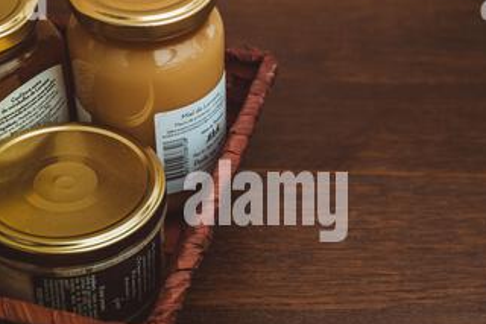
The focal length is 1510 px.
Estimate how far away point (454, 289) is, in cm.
68.3
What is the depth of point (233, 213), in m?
0.715
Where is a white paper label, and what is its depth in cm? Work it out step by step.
Pixel: (192, 137)
Edge pixels: (169, 192), (224, 75)
Size in the image = √((224 - 169)² + (192 - 75)²) = 129 px
Real size ≈ 5.7 cm
Distance = focal length × real size / size in the image = 1510 × 5.7 / 129 = 66.7 cm
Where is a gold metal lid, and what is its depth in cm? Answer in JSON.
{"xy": [64, 190], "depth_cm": 63.1}
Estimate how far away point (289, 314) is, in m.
0.673
